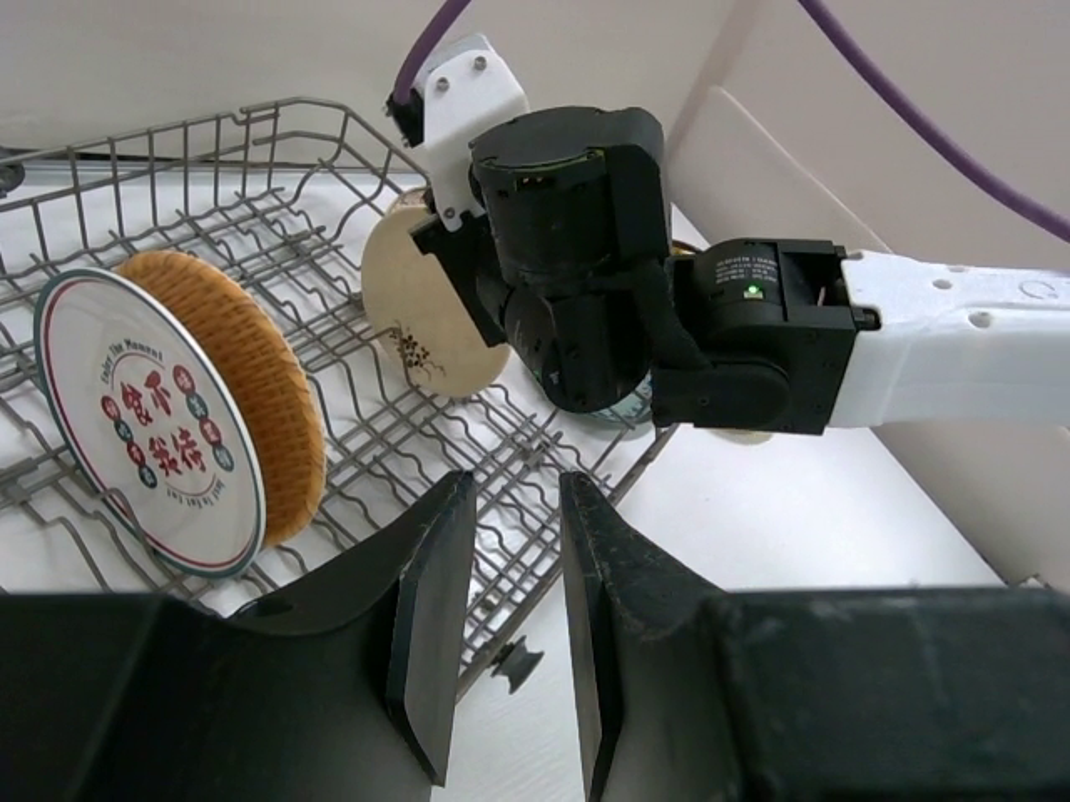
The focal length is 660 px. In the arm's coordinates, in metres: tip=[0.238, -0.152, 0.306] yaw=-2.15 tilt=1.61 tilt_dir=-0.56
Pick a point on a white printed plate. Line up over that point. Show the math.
White printed plate: at (142, 428)
Going straight down, the gripper lands at: (326, 773)
Offset right in the image ≈ -0.141 m
Offset up in the image ≈ 0.144 m
Image right, in the arm's axes = (cos(yaw), sin(yaw)) = (cos(-2.15), sin(-2.15)) = (-0.547, -0.837)
Image up, in the arm's axes = (-sin(yaw), cos(yaw)) = (0.837, -0.547)
Move = offset right × image right + offset up × image up = -0.141 × (-0.547, -0.837) + 0.144 × (0.837, -0.547) = (0.198, 0.039) m
Target = tip + move = (0.238, -0.152) + (0.198, 0.039) = (0.436, -0.113) m
Length of the move = √(0.198² + 0.039²) = 0.202 m
Lined up before the move (within 0.02 m)? 0.202 ≥ 0.02, so no
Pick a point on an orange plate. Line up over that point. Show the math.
Orange plate: at (251, 376)
Going straight down, the gripper lands at: (326, 773)
Offset right in the image ≈ -0.086 m
Offset up in the image ≈ 0.139 m
Image right, in the arm's axes = (cos(yaw), sin(yaw)) = (cos(-2.15), sin(-2.15)) = (-0.547, -0.837)
Image up, in the arm's axes = (-sin(yaw), cos(yaw)) = (0.837, -0.547)
Move = offset right × image right + offset up × image up = -0.086 × (-0.547, -0.837) + 0.139 × (0.837, -0.547) = (0.163, -0.004) m
Target = tip + move = (0.238, -0.152) + (0.163, -0.004) = (0.401, -0.156) m
Length of the move = √(0.163² + (-0.004)²) = 0.163 m
Lined up before the move (within 0.02 m)? 0.163 ≥ 0.02, so no
